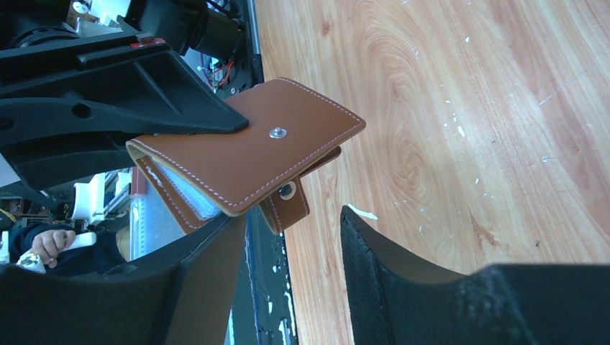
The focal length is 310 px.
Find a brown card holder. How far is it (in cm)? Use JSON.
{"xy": [242, 168], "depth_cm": 14.2}
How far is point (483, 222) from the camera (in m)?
0.209
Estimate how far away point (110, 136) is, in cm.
17.0
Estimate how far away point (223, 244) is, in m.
0.105
